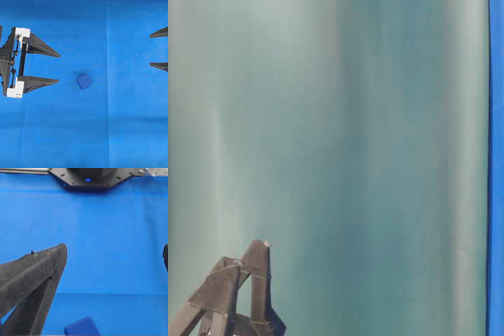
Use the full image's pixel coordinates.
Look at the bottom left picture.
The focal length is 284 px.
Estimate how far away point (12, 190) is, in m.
0.609
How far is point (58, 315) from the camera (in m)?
0.423
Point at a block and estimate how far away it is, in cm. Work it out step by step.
Position in the image: (82, 328)
Edges: (65, 326), (96, 326)
Span in the image = 96 - 65 = 31 px
Real span ≈ 4.1 cm
Depth = focal length × real span / span in the image = 284 × 4.1 / 31 = 37.6 cm
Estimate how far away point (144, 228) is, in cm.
55.8
